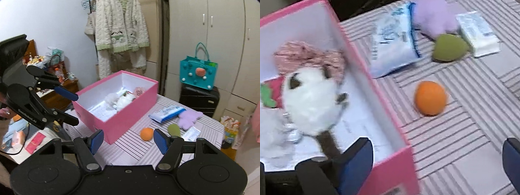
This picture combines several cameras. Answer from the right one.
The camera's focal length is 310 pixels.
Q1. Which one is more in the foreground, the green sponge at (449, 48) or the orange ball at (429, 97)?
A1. The orange ball

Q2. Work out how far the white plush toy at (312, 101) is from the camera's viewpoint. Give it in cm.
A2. 33.9 centimeters

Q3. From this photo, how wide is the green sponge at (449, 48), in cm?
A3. 5.3 centimeters

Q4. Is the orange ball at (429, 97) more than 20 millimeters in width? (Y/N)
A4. Y

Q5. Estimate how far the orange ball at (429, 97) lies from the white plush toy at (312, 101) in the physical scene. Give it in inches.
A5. 5.5 inches

